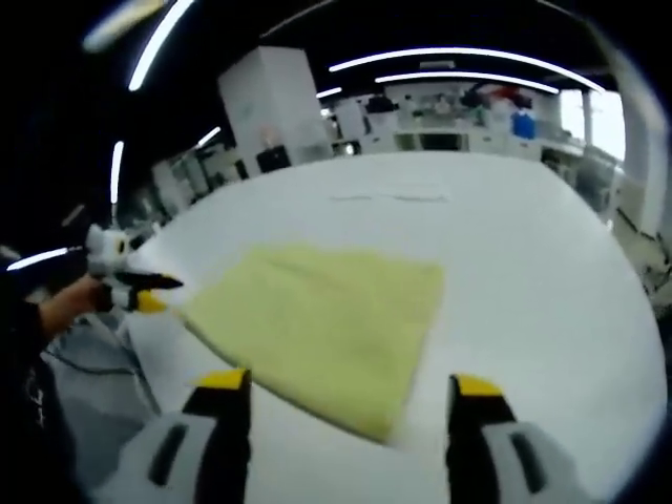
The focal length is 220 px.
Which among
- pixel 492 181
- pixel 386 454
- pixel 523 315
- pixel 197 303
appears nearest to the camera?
pixel 386 454

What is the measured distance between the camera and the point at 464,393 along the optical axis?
0.247 feet

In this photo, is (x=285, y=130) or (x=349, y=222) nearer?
(x=349, y=222)

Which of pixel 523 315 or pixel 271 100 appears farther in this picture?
pixel 271 100

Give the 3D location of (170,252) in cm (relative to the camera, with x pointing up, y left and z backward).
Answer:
(7.4, 66.3, -64.3)

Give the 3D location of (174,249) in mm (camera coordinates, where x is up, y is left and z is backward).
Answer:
(86, 648, -653)

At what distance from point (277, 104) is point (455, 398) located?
3.09m

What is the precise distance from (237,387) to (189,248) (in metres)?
0.70

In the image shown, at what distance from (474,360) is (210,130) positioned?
6.33 metres

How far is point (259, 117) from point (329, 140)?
103.5cm

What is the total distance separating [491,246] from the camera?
275mm

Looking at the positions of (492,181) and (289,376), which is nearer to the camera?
(289,376)

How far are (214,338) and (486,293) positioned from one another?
0.35m

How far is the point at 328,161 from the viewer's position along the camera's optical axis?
1105mm

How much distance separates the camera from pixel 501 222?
31.7cm

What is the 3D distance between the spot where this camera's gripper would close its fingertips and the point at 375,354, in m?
0.07

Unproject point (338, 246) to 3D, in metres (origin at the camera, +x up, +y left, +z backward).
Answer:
(0.042, 0.011, -0.361)

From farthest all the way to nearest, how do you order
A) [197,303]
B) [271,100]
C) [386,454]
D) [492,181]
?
[271,100]
[492,181]
[197,303]
[386,454]

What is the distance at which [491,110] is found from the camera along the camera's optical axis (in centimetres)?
139.6

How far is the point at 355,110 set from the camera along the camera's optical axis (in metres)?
1.96

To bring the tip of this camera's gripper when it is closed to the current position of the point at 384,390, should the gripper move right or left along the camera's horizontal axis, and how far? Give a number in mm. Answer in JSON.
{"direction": "right", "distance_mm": 22}

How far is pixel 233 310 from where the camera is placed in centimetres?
29.2

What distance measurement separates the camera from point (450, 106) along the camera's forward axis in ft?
12.98

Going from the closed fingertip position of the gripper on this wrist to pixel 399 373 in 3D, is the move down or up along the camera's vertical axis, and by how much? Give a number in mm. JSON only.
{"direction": "down", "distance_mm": 33}

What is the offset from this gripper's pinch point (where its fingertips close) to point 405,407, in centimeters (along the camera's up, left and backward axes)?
(-5.5, -3.8, -2.2)

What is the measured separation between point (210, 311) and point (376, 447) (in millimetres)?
306

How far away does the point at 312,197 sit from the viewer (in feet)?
2.00
